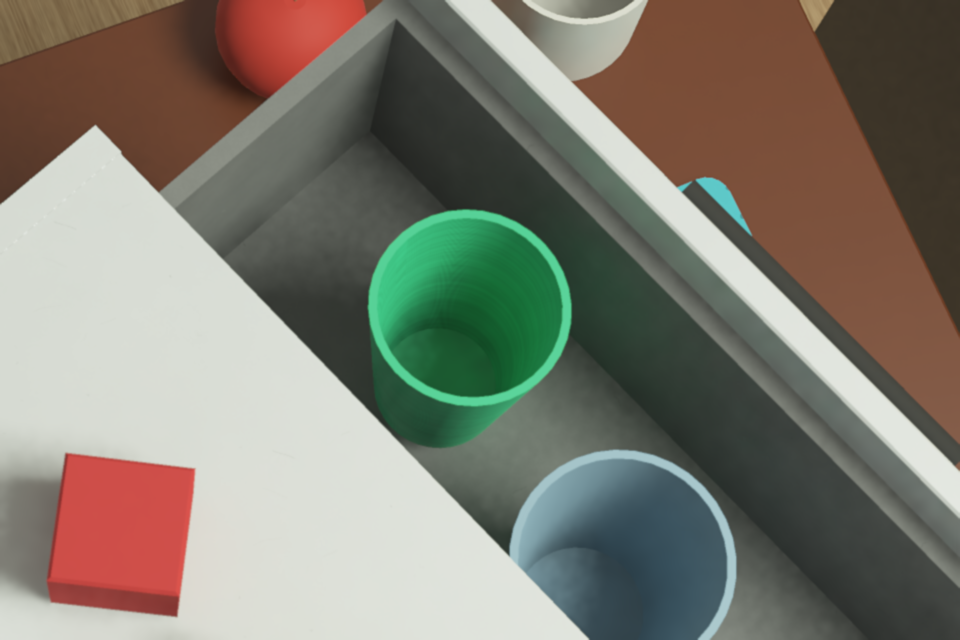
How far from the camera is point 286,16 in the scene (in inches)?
55.13

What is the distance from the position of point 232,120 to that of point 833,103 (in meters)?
0.332

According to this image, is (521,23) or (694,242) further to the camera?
(521,23)

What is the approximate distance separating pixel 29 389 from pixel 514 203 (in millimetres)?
222

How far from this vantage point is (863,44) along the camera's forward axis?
2023 millimetres

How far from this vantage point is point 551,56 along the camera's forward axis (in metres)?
1.454

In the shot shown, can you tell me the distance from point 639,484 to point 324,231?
18.2 centimetres

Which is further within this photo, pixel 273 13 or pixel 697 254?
pixel 273 13

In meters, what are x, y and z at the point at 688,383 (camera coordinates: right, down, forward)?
(0.078, 0.024, 1.014)

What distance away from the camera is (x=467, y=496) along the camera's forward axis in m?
1.059

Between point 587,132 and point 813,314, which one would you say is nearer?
point 587,132

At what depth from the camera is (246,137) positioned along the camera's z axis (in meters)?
0.962

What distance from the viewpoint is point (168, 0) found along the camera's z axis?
7.815 ft

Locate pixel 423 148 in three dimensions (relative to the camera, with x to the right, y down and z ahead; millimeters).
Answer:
(-22, -67, 1059)

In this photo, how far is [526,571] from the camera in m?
1.046

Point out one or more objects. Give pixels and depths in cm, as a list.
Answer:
- cup (463,324): 106.4 cm

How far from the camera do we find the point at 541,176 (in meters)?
0.980

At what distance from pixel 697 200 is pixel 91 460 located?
285 millimetres
